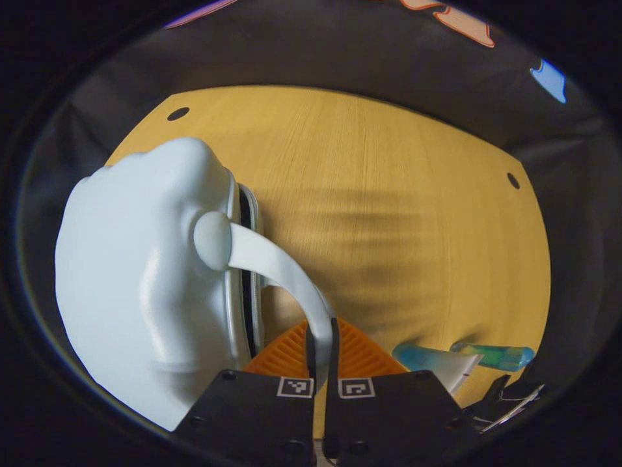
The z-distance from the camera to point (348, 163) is 28 cm.
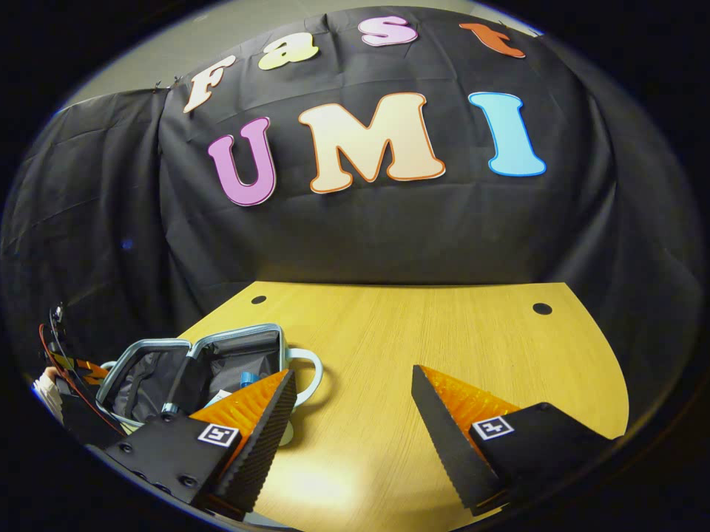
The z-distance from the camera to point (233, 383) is 38 cm.
